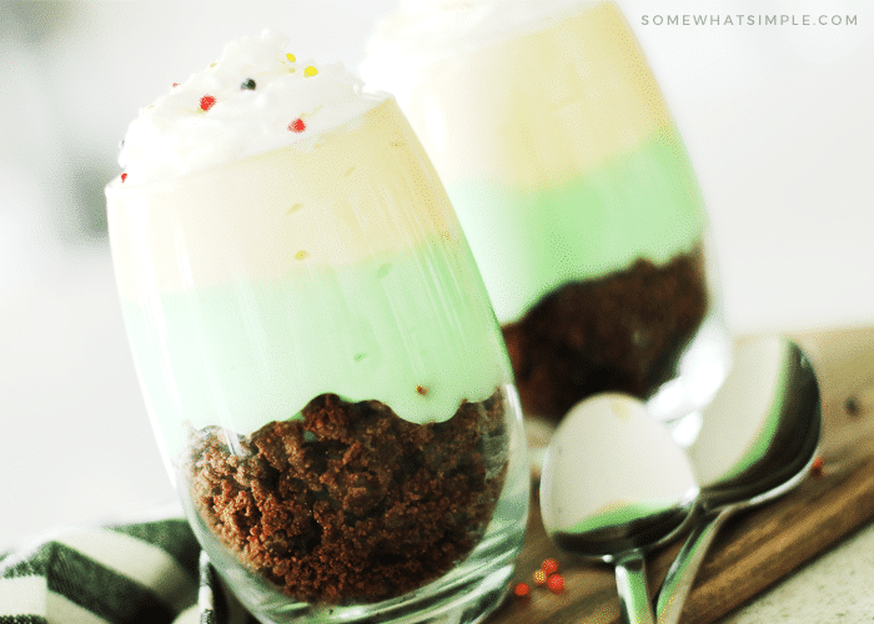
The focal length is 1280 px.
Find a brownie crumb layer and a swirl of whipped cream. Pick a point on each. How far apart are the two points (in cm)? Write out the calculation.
Brownie crumb layer: at (351, 496), depth ~ 25.1 cm
Swirl of whipped cream: at (241, 111), depth ~ 24.7 cm
Difference in the image plane ~ 7.8 cm
Depth difference = 25.1 - 24.7 = 0.4 cm
Distance = sqrt(difference in the image plane**2 + depth difference**2) = sqrt(7.8**2 + 0.4**2) = 7.8 cm
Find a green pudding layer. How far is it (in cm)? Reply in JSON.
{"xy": [321, 341], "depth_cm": 24.6}
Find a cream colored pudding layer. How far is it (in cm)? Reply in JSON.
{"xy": [302, 282], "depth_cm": 24.4}
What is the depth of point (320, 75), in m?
0.25
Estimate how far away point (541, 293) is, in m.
0.31
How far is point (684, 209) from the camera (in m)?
0.32
